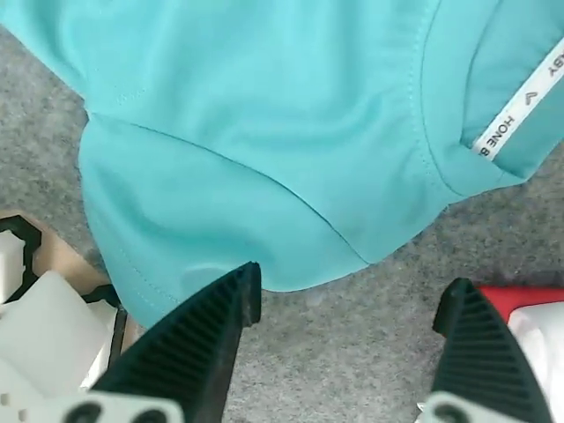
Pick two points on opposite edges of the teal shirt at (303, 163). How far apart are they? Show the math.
Real size ≈ 20.2 cm
Edge pixels: (79, 163), (540, 163)
Size in the image = 540 - 79 = 461 px
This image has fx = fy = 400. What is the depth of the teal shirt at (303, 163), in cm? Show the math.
Distance from the camera = focal length × real size / size in the image = 400 × 20.2 / 461 = 17.5 cm
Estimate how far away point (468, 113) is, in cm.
16.9
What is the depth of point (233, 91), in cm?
16.1
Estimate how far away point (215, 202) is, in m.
0.182
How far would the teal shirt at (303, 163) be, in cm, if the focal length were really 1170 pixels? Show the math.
Distance from the camera = focal length × real size / size in the image = 1170 × 20.2 / 461 = 51.3 cm
